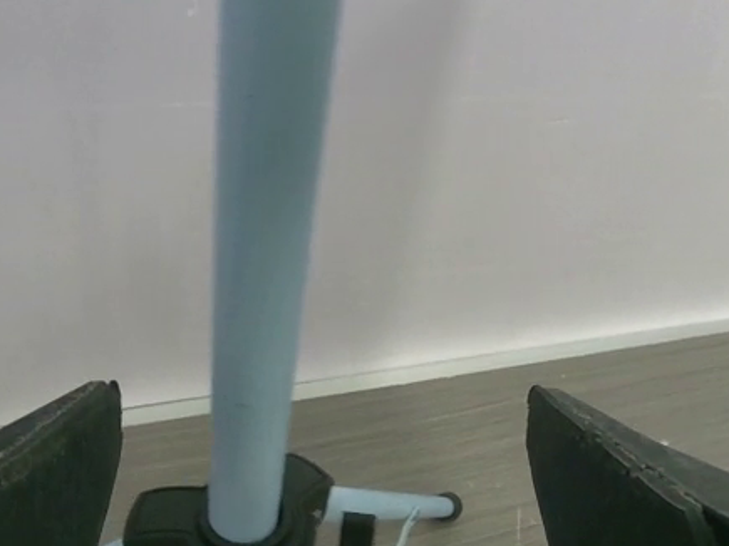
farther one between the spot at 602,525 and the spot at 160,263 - the spot at 160,263
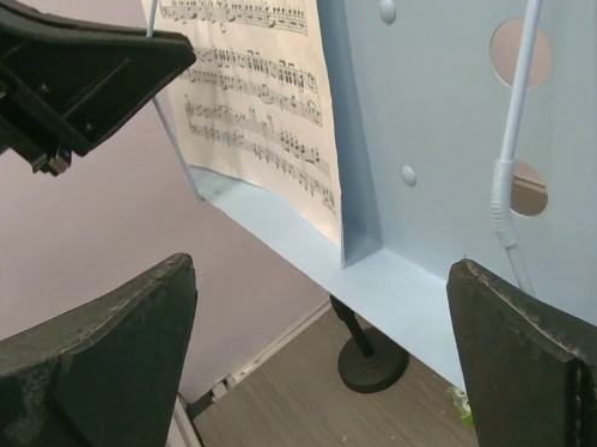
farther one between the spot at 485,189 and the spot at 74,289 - the spot at 74,289
